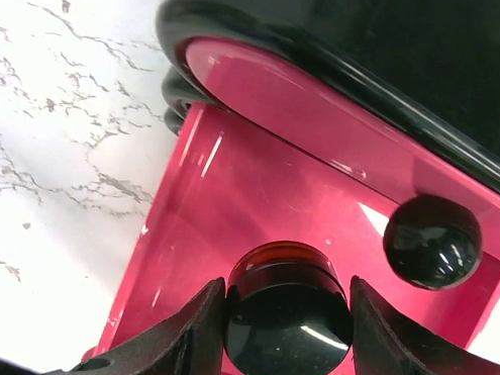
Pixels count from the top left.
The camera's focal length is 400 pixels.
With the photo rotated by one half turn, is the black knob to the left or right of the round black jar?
left
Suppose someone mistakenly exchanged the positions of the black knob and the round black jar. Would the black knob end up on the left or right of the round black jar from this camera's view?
left
